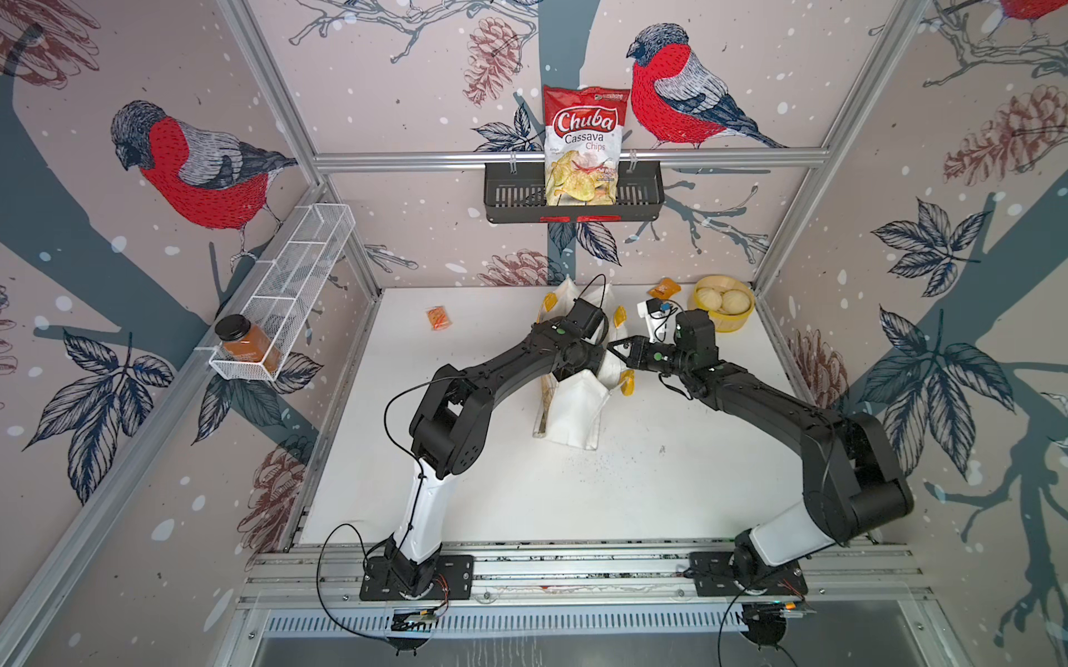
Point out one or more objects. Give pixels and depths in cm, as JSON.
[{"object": "clear acrylic shelf", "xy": [312, 237], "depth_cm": 91.0}, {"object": "orange snack packet", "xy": [438, 318], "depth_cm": 113.7}]
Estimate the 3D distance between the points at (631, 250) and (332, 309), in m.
0.852
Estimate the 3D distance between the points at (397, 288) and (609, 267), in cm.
66.4
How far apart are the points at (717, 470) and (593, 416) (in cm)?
31.2
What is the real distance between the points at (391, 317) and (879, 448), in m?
1.108
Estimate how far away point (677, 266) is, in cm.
123.5
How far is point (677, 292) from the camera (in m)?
1.208
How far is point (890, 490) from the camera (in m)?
0.458
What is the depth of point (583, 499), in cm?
84.8
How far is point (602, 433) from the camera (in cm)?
93.1
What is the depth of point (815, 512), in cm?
48.1
